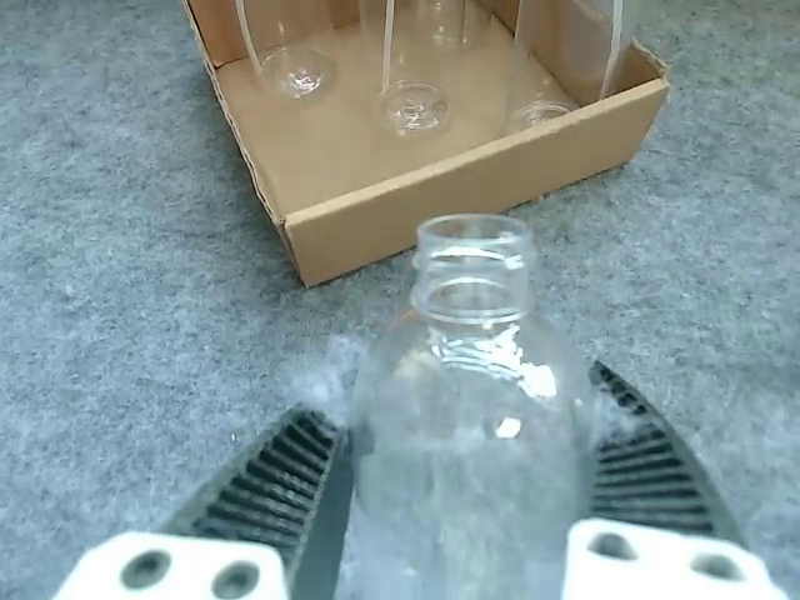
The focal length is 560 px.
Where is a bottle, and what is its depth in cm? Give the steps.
Pixel: (288, 34)
Endpoints: (248, 51), (330, 45)
Size in the image = √((330 - 248)² + (51 - 45)²) = 82 px
Actual size ≈ 4.3 cm
Depth = focal length × actual size / size in the image = 560 × 4.3 / 82 = 29.4 cm
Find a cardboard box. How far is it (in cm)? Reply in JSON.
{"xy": [318, 174], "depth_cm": 24.5}
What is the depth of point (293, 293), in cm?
21.7
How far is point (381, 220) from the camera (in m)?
0.20
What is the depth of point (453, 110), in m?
0.26
